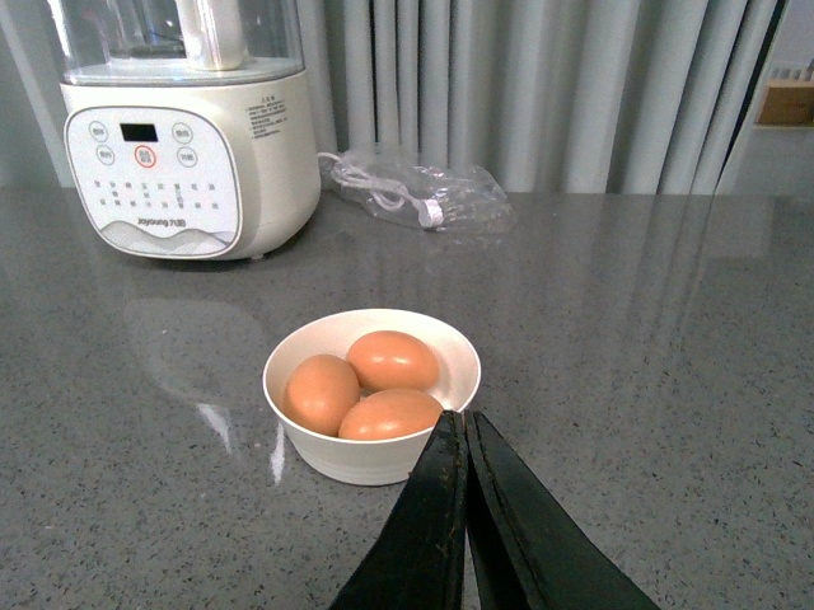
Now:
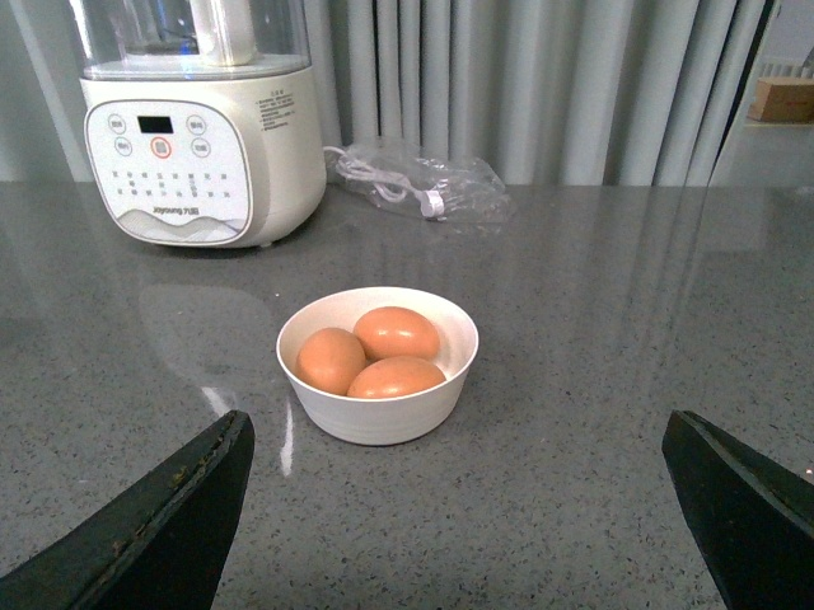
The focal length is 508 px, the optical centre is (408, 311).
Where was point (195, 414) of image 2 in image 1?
[175, 448]
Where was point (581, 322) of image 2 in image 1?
[588, 343]
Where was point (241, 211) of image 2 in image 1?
[230, 223]
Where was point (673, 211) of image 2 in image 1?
[679, 221]
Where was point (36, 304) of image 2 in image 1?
[12, 321]
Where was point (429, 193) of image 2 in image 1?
[427, 203]
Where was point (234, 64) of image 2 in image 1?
[223, 68]
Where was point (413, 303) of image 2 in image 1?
[411, 326]
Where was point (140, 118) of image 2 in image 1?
[123, 126]
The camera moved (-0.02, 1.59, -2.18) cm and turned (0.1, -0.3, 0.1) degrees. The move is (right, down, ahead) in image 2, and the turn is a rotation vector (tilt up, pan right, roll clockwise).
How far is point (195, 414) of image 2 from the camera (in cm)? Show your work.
In image 1: (175, 448)
Lens distortion: small
Corrected for the turn = (175, 448) rotated by (-0.1, 0.3, -0.1) degrees = (178, 449)
Parallax in y = 449 − 414 = 35 px
Pixels from centre = 449 − 311 = 138 px
Depth = (focal length × move down − pixels from centre × move ahead) / parallax = (508 × 1.59 − 138 × (-2.18)) / 35 = (807.72 − (-300.84)) / 35 = 1108.56 / 35 = 31.7 cm
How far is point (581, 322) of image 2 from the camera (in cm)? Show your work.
In image 1: (588, 343)
Lens distortion: small
Corrected for the turn = (588, 343) rotated by (-0.1, 0.3, -0.1) degrees = (591, 344)
Parallax in y = 344 − 322 = 22 px
Pixels from centre = 344 − 311 = 33 px
Depth = (focal length × move down − pixels from centre × move ahead) / parallax = (508 × 1.59 − 33 × (-2.18)) / 22 = (807.72 − (-71.94)) / 22 = 879.66 / 22 = 40.0 cm
